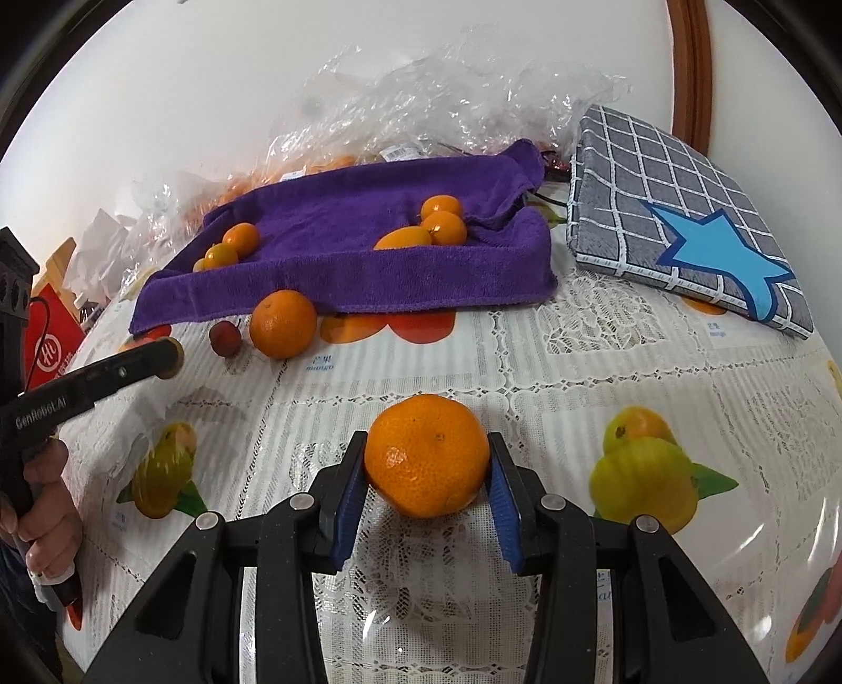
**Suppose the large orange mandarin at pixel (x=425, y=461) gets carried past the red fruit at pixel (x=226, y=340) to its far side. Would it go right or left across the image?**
Left

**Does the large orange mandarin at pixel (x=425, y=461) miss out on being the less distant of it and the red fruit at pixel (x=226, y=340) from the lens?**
No

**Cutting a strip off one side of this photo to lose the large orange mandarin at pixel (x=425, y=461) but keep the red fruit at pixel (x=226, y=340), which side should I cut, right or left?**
Right

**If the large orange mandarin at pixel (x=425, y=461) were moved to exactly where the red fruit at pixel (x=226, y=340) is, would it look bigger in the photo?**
No

